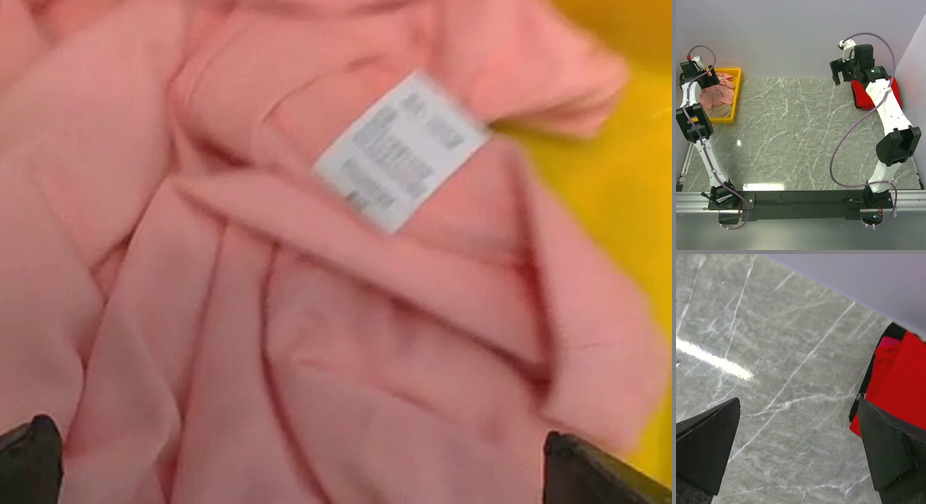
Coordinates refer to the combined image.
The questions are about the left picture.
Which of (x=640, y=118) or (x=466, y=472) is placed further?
(x=640, y=118)

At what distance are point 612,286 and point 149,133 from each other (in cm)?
11.8

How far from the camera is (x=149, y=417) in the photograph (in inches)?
7.35

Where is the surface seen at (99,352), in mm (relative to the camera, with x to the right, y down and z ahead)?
(-53, 23, 188)

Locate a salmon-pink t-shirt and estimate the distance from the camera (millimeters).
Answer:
[292, 365], 195 millimeters

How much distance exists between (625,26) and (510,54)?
1.55 inches

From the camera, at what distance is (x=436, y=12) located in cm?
22.2

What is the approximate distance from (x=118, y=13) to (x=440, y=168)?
0.084m

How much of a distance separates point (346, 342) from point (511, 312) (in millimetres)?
41

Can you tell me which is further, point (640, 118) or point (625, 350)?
point (640, 118)

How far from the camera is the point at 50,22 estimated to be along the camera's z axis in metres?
0.214

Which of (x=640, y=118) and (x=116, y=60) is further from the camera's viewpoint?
(x=640, y=118)

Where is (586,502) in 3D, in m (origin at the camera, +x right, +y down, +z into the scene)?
(0.038, 0.037, 0.122)

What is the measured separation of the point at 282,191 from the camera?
20.0 cm

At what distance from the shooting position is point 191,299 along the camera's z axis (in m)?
0.196

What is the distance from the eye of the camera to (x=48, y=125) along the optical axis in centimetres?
19.4

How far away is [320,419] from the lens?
193 millimetres

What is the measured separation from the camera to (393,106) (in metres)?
0.206
